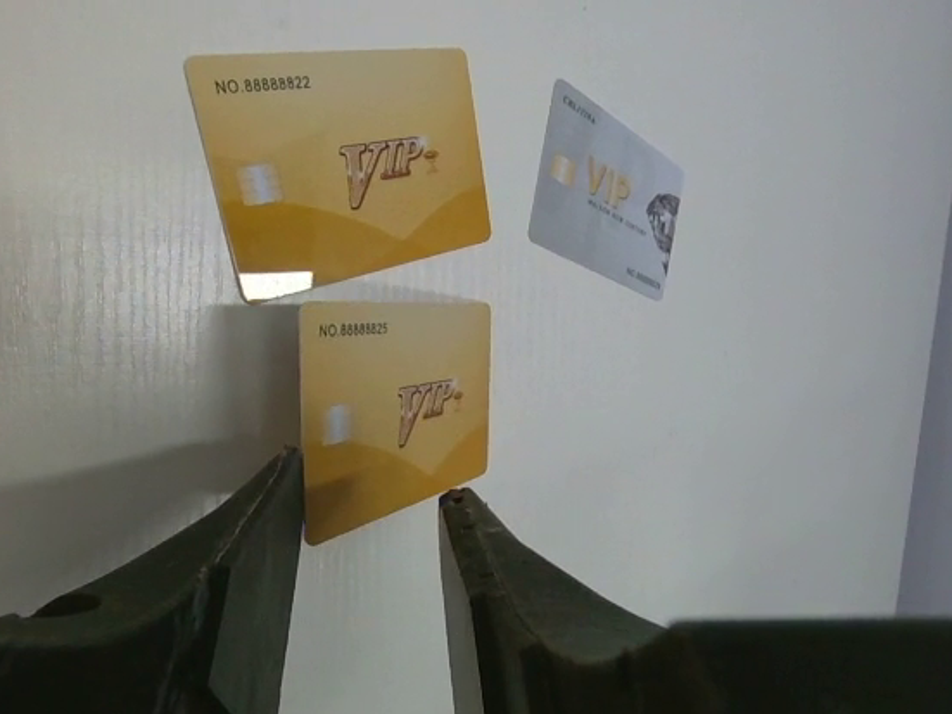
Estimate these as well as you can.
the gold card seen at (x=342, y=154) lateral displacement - 0.9 cm left.
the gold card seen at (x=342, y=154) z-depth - 16.9 cm.
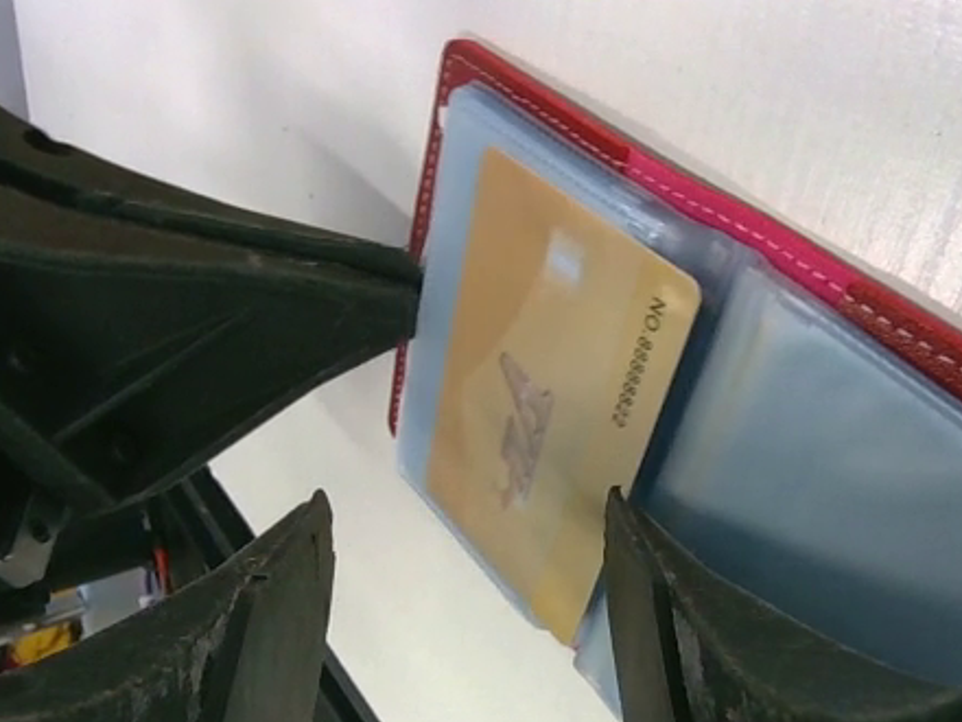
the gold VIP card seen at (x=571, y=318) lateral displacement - 1.8 cm right.
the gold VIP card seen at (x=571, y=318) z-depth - 14.9 cm.
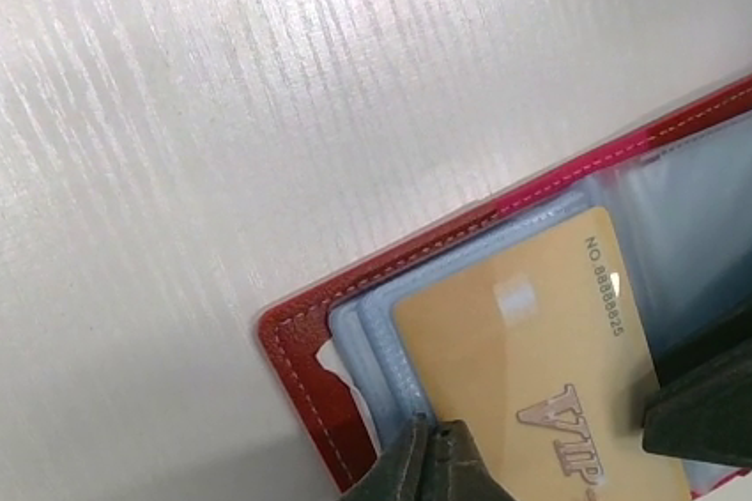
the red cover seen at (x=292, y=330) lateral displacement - 3.0 cm left.
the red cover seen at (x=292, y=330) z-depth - 14.2 cm.
